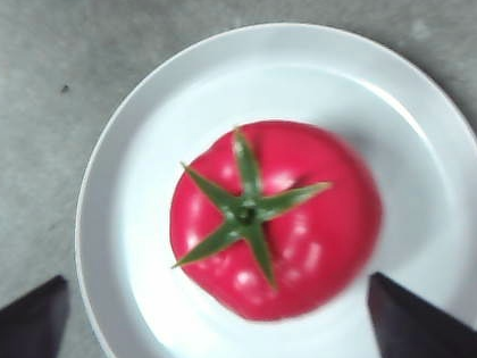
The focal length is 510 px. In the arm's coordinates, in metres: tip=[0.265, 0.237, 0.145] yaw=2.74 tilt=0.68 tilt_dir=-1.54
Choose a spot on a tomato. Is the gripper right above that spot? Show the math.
Tomato: pixel (274, 218)
Where the gripper would land: (277, 291)
Offset right in the image ≈ 0.000 m
Offset up in the image ≈ 0.025 m
Image right, in the arm's axes = (cos(yaw), sin(yaw)) = (cos(2.74), sin(2.74)) = (-0.920, 0.391)
Image up, in the arm's axes = (-sin(yaw), cos(yaw)) = (-0.391, -0.920)
Move = offset right × image right + offset up × image up = 0.000 × (-0.920, 0.391) + 0.025 × (-0.391, -0.920) = (-0.010, -0.023) m
Target = tip + move = (0.265, 0.237) + (-0.010, -0.023) = (0.255, 0.214) m
Length of the move = √((-0.010)² + (-0.023)²) = 0.025 m
Lined up (within 0.02 m)? 0.025 ≥ 0.02, so no
